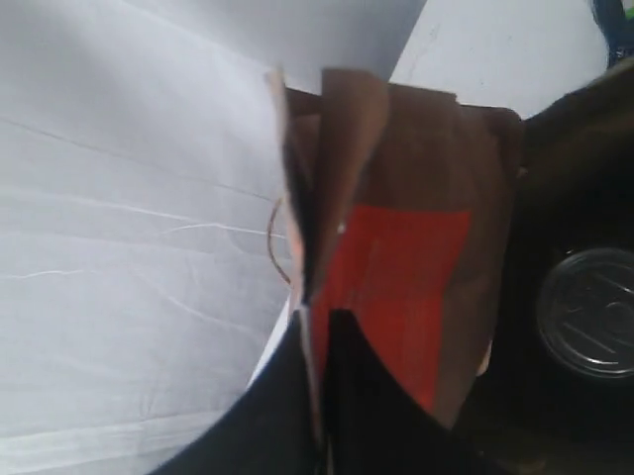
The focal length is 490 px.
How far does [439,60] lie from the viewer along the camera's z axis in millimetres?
580

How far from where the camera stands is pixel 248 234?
0.685 metres

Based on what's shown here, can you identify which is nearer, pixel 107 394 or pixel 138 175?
pixel 138 175

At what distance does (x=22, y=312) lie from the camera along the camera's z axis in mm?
561

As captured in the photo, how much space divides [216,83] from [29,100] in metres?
0.190

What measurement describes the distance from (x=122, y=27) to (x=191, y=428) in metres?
0.599

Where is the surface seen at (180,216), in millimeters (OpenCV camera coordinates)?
(-170, 1, 617)

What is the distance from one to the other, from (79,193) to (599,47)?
53.9cm

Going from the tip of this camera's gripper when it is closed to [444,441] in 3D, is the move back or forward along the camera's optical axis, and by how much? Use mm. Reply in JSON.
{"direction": "back", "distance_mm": 53}

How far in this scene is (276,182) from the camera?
26.46 inches

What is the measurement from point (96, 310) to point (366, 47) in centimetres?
48.4

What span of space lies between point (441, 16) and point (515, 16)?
0.337ft

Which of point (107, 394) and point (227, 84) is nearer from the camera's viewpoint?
point (227, 84)

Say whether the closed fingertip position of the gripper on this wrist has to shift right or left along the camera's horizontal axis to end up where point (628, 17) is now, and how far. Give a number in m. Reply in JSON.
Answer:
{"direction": "right", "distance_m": 0.271}

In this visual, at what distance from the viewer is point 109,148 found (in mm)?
536

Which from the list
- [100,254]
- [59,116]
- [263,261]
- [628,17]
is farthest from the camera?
[263,261]

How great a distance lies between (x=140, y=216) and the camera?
0.587 metres

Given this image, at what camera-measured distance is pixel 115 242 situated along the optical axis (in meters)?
0.585

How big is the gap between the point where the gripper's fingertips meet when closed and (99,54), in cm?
47.3

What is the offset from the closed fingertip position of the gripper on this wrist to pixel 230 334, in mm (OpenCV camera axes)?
(-130, 149, 616)

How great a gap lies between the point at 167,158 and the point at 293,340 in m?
0.515

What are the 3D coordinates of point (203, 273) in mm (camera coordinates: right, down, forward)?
(-154, 80, 669)

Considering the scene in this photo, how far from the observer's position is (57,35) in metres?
0.469

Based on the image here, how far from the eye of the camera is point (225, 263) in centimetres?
68.3

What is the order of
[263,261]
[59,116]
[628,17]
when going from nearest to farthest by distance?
[628,17] → [59,116] → [263,261]

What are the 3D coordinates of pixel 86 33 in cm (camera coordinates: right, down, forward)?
(-22.3, -17.8, 48.0)

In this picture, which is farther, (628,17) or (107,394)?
(107,394)
